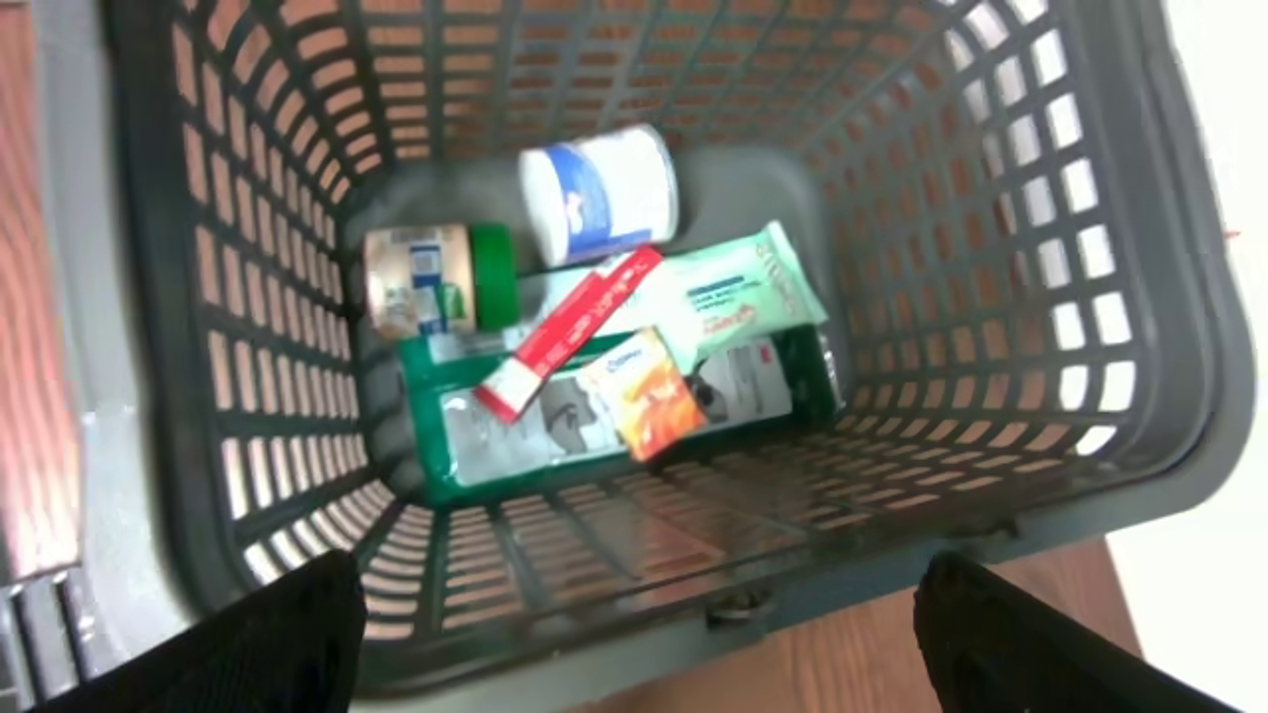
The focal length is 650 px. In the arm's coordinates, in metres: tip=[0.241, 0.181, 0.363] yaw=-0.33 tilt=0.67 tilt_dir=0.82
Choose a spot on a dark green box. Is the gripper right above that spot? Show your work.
Dark green box: at (496, 446)
Spot straight below the gripper: (474, 484)
Offset right in the picture ~ 0.012 m
Offset up in the picture ~ 0.023 m
Picture right, in the arm's axes = (cos(yaw), sin(yaw)) = (cos(-0.33), sin(-0.33)) = (0.946, -0.324)
Picture up, in the arm's axes = (-sin(yaw), cos(yaw)) = (0.324, 0.946)
Move = offset right * picture right + offset up * picture up = 0.012 * (0.946, -0.324) + 0.023 * (0.324, 0.946) = (0.019, 0.018) m
New position = tip + move = (0.241, 0.181) + (0.019, 0.018) = (0.260, 0.199) m
Length of the move = sqrt(0.019**2 + 0.018**2) = 0.026 m
Lined up (within 0.02 m)? 0.026 >= 0.02, so no
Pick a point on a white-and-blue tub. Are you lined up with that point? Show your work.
White-and-blue tub: at (601, 195)
Spot straight below the gripper: (474, 484)
Offset right in the picture ~ 0.062 m
Offset up in the picture ~ 0.176 m
Picture right, in the arm's axes = (cos(yaw), sin(yaw)) = (cos(-0.33), sin(-0.33)) = (0.946, -0.324)
Picture up, in the arm's axes = (-sin(yaw), cos(yaw)) = (0.324, 0.946)
Move = offset right * picture right + offset up * picture up = 0.062 * (0.946, -0.324) + 0.176 * (0.324, 0.946) = (0.116, 0.146) m
New position = tip + move = (0.241, 0.181) + (0.116, 0.146) = (0.357, 0.327) m
Length of the move = sqrt(0.116**2 + 0.146**2) = 0.186 m
Lined up (within 0.02 m)? 0.186 >= 0.02, so no
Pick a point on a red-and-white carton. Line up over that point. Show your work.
Red-and-white carton: at (571, 331)
Spot straight below the gripper: (474, 484)
Offset right in the picture ~ 0.058 m
Offset up in the picture ~ 0.100 m
Picture right, in the arm's axes = (cos(yaw), sin(yaw)) = (cos(-0.33), sin(-0.33)) = (0.946, -0.324)
Picture up, in the arm's axes = (-sin(yaw), cos(yaw)) = (0.324, 0.946)
Move = offset right * picture right + offset up * picture up = 0.058 * (0.946, -0.324) + 0.100 * (0.324, 0.946) = (0.087, 0.076) m
New position = tip + move = (0.241, 0.181) + (0.087, 0.076) = (0.328, 0.257) m
Length of the move = sqrt(0.087**2 + 0.076**2) = 0.116 m
Already lined up (within 0.02 m)? 0.116 >= 0.02, so no
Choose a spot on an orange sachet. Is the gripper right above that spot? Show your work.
Orange sachet: at (650, 393)
Spot straight below the gripper: (474, 484)
Offset right in the picture ~ 0.106 m
Offset up in the picture ~ 0.058 m
Picture right, in the arm's axes = (cos(yaw), sin(yaw)) = (cos(-0.33), sin(-0.33)) = (0.946, -0.324)
Picture up, in the arm's axes = (-sin(yaw), cos(yaw)) = (0.324, 0.946)
Move = offset right * picture right + offset up * picture up = 0.106 * (0.946, -0.324) + 0.058 * (0.324, 0.946) = (0.119, 0.021) m
New position = tip + move = (0.241, 0.181) + (0.119, 0.021) = (0.360, 0.202) m
Length of the move = sqrt(0.119**2 + 0.021**2) = 0.121 m
Lined up (within 0.02 m)? 0.121 >= 0.02, so no
